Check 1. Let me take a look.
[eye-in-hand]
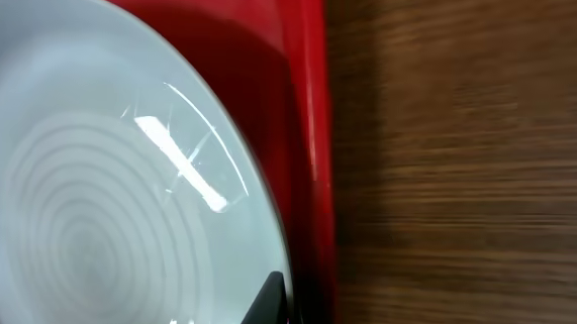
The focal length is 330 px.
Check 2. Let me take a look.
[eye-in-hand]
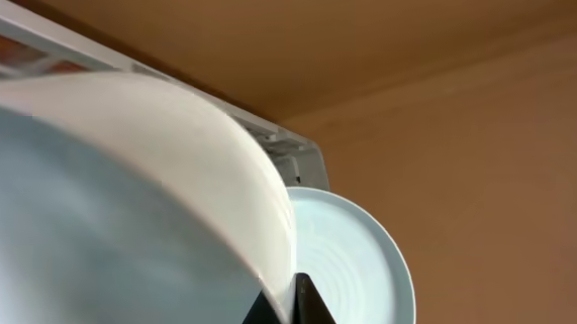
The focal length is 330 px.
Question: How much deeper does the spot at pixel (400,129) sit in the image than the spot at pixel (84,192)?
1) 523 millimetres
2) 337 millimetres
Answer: 2)

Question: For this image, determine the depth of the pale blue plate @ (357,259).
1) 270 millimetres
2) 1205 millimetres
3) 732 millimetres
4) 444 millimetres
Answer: 1)

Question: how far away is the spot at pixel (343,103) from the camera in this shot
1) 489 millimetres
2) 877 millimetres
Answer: 1)

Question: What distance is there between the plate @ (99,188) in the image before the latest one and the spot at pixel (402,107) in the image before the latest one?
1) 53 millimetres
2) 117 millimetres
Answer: 2)

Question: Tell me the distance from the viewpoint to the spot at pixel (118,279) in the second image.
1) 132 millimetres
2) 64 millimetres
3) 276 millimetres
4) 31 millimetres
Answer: 1)

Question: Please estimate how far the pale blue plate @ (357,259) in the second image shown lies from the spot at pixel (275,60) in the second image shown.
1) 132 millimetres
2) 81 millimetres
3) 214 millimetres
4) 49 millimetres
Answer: 3)

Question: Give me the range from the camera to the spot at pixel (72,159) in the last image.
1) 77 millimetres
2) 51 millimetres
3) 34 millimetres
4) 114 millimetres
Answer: 4)

